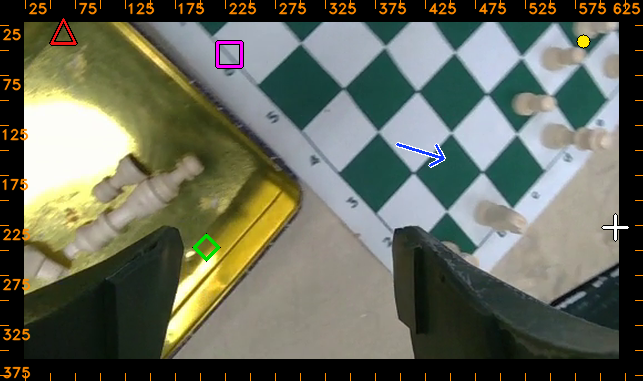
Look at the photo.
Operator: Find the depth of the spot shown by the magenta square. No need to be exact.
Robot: 26 cm
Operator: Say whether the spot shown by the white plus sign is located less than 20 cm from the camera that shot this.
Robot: no
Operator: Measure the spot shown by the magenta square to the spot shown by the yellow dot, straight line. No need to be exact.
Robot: 25 cm
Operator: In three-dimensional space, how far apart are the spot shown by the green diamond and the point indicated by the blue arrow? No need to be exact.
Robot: 16 cm
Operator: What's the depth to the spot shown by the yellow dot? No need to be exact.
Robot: 33 cm
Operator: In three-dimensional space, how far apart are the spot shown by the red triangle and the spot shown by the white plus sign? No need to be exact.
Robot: 40 cm
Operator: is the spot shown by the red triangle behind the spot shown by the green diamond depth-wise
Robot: no
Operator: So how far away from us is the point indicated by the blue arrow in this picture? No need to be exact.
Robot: 31 cm
